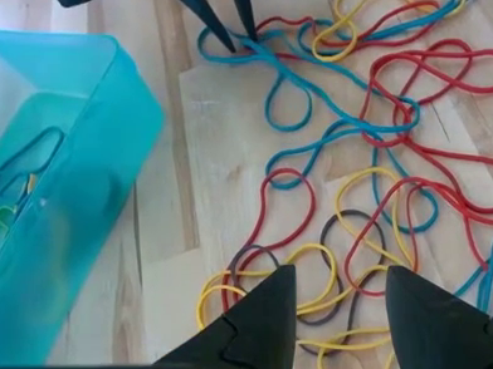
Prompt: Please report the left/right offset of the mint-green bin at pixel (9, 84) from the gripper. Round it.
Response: 28 centimetres left

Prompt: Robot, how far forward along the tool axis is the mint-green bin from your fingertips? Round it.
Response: 28 centimetres

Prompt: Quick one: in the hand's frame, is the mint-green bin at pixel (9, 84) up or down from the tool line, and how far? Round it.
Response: 4 centimetres up

